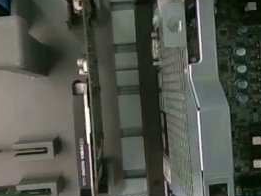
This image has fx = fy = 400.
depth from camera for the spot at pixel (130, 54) 15 inches
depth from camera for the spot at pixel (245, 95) 14 inches
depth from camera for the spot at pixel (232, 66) 14 inches
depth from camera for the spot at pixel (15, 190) 14 inches
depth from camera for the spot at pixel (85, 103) 11 inches
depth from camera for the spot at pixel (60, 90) 14 inches
